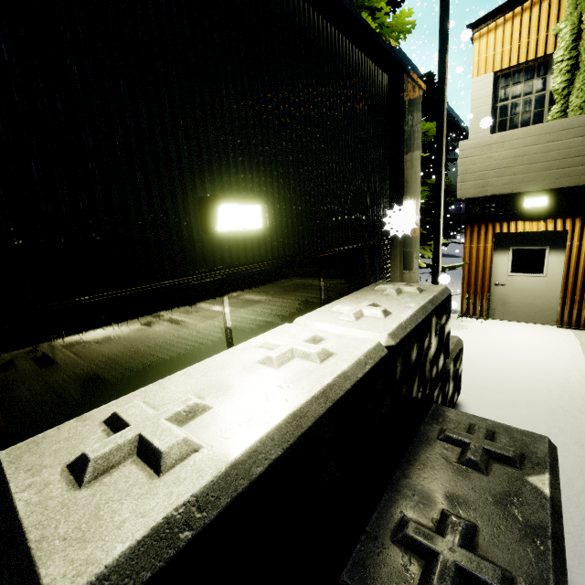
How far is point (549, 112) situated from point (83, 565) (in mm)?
10449

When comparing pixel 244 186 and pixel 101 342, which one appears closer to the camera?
pixel 101 342

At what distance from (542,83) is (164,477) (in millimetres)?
10408

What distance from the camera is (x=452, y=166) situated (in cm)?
4266

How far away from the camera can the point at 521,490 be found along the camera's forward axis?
1954 millimetres

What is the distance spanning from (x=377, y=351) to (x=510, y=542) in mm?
1248

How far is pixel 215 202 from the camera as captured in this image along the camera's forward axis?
2064mm

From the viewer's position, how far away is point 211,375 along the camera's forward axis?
68.8 inches

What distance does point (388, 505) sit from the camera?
192 cm

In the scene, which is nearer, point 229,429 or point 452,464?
point 229,429

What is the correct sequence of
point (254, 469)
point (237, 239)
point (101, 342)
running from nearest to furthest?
1. point (254, 469)
2. point (101, 342)
3. point (237, 239)

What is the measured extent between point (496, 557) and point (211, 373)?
1865 mm

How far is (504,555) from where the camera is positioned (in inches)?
62.7

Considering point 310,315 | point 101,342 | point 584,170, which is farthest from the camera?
point 584,170

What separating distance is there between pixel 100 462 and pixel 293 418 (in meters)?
0.76

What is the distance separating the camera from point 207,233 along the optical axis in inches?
85.1

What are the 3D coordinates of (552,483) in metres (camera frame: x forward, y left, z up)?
(2.01, -1.79, -1.31)

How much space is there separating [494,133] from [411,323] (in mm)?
7782

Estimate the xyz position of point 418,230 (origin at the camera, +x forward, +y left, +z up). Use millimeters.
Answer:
(5527, -2375, 1166)

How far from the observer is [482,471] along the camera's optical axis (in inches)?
83.0

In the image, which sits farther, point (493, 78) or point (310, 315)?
point (493, 78)

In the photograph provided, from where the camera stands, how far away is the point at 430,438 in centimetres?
248

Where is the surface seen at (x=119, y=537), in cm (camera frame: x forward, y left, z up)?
(83, 49, -70)
